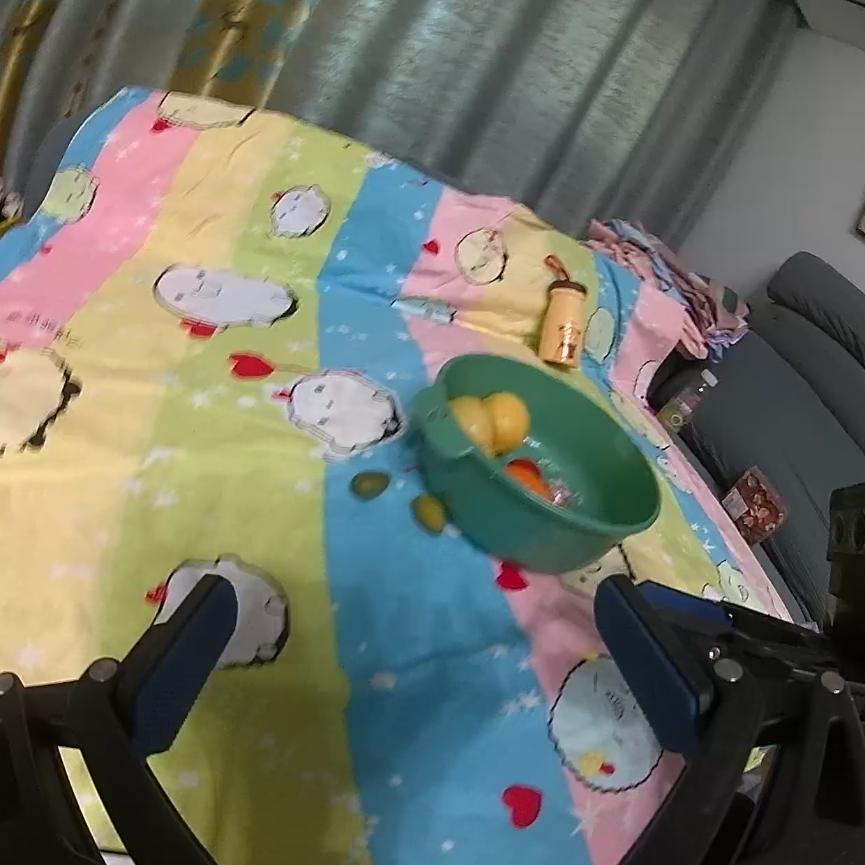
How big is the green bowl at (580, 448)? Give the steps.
Actual size: about 16.7 cm
Edge pixels: (435, 378), (612, 546)
Apparent size = sqrt((612 - 435)^2 + (546 - 378)^2) = 244 px
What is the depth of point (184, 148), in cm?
38.4
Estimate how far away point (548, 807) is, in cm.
16.2
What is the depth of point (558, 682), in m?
0.229
